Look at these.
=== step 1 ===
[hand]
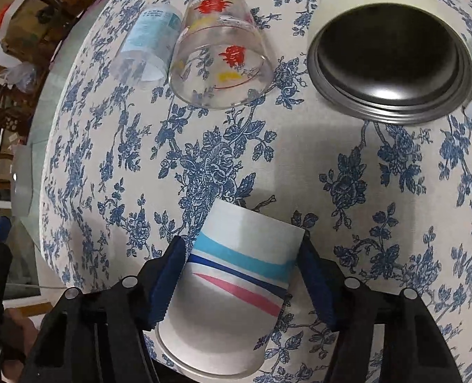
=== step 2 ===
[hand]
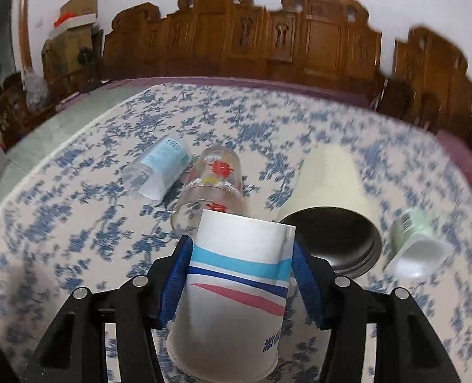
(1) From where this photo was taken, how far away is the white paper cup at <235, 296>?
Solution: about 8.3 centimeters
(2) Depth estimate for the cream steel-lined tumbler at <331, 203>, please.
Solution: about 12.5 centimeters
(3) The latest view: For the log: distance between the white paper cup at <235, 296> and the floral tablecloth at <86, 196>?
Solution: about 27.5 centimeters
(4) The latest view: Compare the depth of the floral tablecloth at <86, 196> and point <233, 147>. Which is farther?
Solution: point <233, 147>
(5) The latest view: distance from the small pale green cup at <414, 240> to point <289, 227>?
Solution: about 15.1 centimeters
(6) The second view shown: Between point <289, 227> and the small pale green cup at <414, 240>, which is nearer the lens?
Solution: point <289, 227>
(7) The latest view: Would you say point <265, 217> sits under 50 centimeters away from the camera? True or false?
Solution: true
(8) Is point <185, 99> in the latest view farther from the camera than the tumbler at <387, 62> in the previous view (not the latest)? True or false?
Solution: true
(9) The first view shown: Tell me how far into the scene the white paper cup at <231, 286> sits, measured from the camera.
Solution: about 8.5 centimeters
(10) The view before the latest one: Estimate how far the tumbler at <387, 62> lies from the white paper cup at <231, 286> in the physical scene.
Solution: about 15.4 centimeters
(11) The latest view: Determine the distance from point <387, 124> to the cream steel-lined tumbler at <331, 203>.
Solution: about 52.9 centimeters
